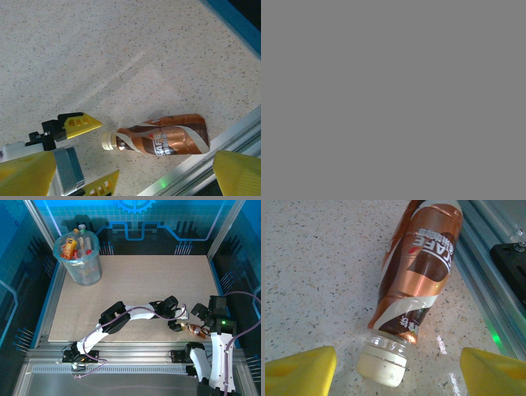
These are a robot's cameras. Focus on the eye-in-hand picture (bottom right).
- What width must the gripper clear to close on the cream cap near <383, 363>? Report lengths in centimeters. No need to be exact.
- 2 cm
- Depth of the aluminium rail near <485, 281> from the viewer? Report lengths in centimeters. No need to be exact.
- 19 cm
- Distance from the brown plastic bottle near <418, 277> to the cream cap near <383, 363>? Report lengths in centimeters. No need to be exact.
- 6 cm
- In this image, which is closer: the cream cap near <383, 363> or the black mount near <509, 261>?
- The cream cap
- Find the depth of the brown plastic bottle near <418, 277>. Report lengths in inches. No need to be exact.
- 4 in
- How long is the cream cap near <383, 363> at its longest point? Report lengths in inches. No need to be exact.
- 1 in
